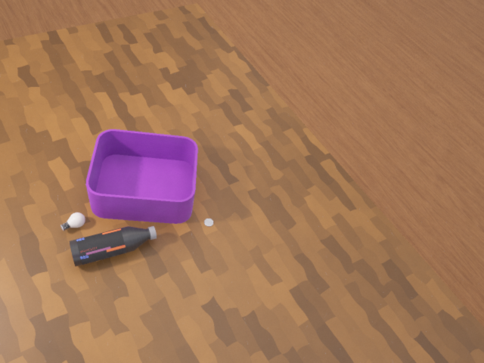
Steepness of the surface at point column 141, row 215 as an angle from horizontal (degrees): 90
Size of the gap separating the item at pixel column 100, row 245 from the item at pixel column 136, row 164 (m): 0.031
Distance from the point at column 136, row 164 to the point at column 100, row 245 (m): 0.282
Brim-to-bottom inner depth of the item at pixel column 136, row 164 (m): 0.095
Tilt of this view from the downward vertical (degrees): 38
